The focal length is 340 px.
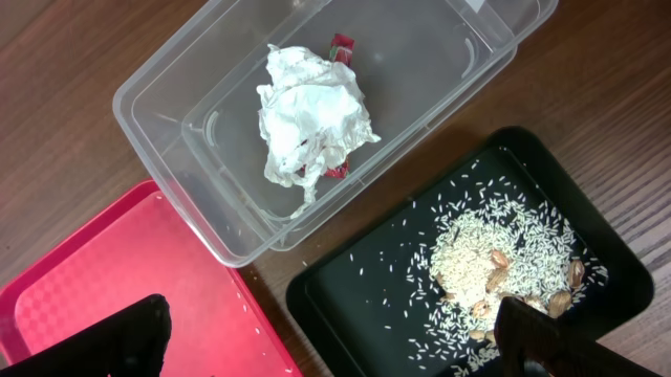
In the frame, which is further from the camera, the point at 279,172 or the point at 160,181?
the point at 279,172

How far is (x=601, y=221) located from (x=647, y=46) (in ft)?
0.575

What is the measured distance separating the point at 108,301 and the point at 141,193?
133 mm

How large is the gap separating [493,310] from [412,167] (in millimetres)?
158

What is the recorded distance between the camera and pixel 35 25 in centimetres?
42.5

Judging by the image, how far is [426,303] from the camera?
33.5 cm

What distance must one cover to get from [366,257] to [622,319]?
0.220 m

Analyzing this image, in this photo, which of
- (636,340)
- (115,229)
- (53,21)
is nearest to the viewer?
(636,340)

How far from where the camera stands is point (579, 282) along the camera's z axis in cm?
31.5

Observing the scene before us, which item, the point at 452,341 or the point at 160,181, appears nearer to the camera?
the point at 160,181

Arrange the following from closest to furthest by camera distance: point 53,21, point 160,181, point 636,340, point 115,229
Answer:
point 160,181 → point 636,340 → point 115,229 → point 53,21

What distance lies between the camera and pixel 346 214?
354 mm

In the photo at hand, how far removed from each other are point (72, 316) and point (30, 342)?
0.065 metres

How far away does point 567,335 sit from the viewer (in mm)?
69

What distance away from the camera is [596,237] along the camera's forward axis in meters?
0.304

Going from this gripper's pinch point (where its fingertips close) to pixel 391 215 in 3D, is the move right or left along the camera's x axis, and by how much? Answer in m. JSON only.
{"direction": "right", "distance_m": 0.060}

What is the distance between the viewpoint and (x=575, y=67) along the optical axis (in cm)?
32.5

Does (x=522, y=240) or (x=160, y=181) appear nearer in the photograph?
(x=160, y=181)

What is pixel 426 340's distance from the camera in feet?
1.098

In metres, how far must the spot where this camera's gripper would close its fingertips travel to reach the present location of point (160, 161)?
0.244

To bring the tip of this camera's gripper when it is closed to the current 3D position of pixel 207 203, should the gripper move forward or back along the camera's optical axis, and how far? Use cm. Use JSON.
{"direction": "forward", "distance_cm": 20.4}

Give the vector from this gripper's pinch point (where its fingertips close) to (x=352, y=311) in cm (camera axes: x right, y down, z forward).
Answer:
(2.1, 9.2, 25.3)

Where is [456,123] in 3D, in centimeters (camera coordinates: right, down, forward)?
(12.5, -6.5, 34.1)

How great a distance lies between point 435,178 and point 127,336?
11.99 inches

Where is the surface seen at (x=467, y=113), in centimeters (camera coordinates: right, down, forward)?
(13.5, -7.4, 34.0)

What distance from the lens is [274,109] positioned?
0.314 m

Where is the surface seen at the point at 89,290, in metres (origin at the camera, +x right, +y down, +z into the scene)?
(-0.284, 0.121, 0.394)
